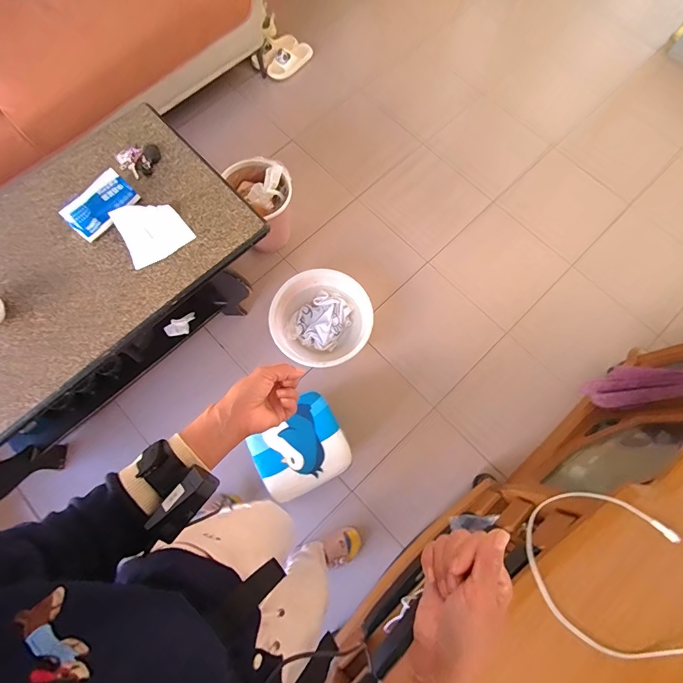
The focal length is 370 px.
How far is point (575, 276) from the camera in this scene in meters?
1.413

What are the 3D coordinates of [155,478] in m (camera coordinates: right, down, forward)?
(-0.185, 0.136, 0.369)

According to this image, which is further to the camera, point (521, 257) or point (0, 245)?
point (521, 257)

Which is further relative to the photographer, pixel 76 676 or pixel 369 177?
pixel 369 177

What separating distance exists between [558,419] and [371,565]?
0.780m

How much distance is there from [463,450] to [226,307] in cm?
94.4

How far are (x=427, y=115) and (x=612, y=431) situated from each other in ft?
4.873

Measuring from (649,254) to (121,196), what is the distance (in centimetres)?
180.1

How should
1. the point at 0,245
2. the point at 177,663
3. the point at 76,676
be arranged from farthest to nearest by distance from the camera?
the point at 0,245 → the point at 177,663 → the point at 76,676

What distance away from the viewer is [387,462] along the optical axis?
1.262 m

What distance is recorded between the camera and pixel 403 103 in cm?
169.8

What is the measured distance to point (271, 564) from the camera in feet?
1.642

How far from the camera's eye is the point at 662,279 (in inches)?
54.98

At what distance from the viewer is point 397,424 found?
1292 millimetres

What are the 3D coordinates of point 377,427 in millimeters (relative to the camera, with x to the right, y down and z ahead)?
(118, 284, 1228)

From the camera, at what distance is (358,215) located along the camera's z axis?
149.8cm

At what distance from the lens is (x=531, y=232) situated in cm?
147.6

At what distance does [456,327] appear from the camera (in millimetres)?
1379

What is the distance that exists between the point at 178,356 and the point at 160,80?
39.39 inches

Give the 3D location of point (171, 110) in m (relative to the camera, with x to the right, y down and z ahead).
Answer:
(-0.688, -0.934, 1.504)

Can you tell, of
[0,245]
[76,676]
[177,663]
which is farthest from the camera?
[0,245]

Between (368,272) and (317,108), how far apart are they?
86.0 cm

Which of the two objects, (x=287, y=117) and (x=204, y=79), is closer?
(x=204, y=79)
